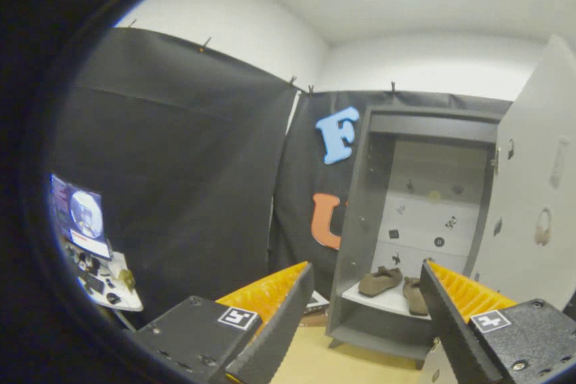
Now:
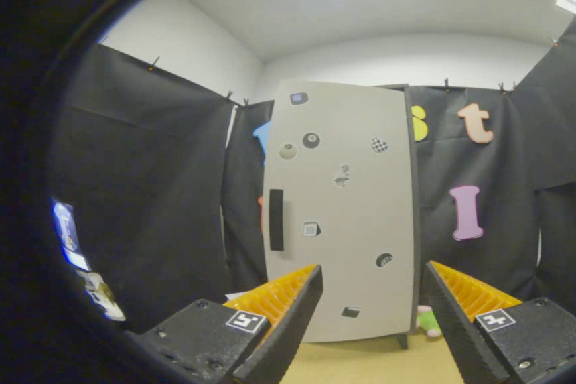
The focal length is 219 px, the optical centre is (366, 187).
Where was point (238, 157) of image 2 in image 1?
[297, 148]
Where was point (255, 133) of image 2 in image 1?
[318, 124]
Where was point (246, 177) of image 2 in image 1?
[303, 170]
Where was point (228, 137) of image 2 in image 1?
[288, 125]
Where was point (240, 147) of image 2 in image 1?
[300, 136]
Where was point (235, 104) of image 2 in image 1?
[298, 90]
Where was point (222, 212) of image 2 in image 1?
[271, 202]
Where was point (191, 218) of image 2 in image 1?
[237, 208]
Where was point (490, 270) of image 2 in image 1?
hidden
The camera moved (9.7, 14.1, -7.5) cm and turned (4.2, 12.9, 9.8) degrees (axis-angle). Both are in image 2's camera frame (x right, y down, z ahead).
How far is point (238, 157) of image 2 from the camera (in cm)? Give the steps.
Match in image 1: (297, 148)
Lens distortion: too large to triangulate
Depth by eye ~ 127.5 cm
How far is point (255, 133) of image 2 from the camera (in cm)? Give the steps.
Match in image 1: (318, 124)
Lens distortion: too large to triangulate
Depth by eye ~ 133.4 cm
